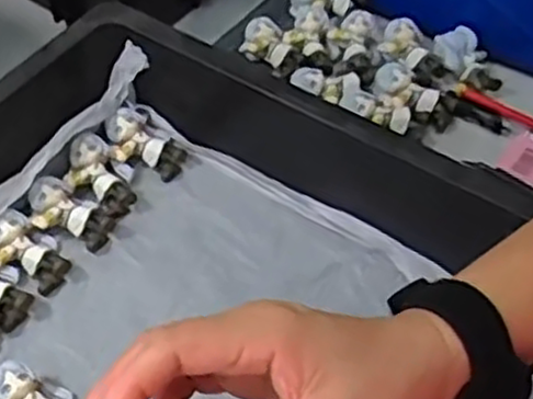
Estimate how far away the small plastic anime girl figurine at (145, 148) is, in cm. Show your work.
Endpoints: (112, 115), (174, 178)
Actual size ≈ 6.2 cm
Size in pixels = sqrt((174 - 112)^2 + (178 - 115)^2) = 88 px
Focal length ≈ 790 px
Depth = focal length * actual size / size in pixels = 790 * 6.2 / 88 = 55.7 cm
